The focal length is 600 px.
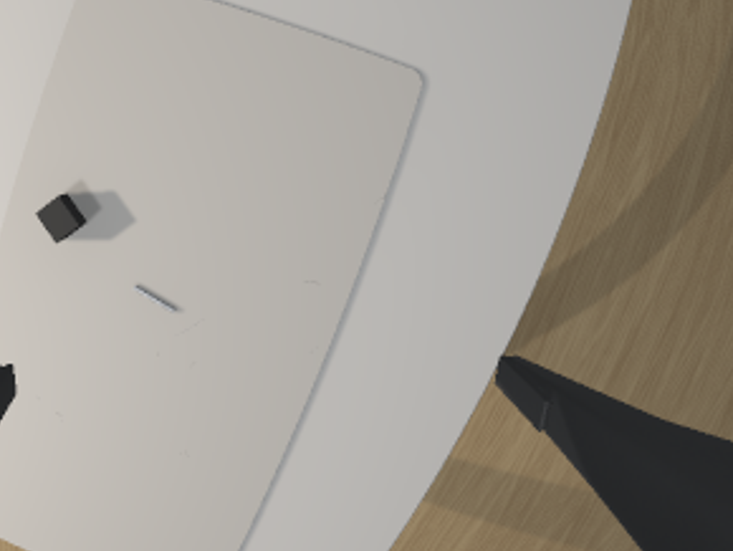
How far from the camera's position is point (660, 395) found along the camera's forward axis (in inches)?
53.70

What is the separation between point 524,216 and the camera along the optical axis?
40.4 centimetres

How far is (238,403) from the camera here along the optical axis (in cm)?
39.5

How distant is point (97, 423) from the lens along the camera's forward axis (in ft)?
1.255

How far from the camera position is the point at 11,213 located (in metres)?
0.344

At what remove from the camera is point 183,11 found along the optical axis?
33.7 centimetres

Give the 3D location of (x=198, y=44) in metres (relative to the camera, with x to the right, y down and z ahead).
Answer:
(-0.102, -0.143, 0.343)

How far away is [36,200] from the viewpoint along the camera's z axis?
34.5 cm

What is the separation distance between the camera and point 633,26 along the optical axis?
3.847ft

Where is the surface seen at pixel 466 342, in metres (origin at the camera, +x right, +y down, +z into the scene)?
(0.069, 0.047, 0.415)
